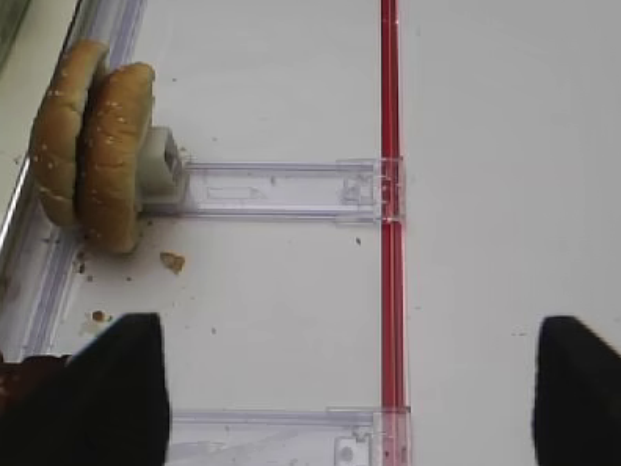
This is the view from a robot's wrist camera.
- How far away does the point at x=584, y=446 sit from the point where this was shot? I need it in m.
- 0.100m
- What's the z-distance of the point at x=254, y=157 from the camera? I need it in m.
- 0.419m
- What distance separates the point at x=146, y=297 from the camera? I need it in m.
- 0.379m
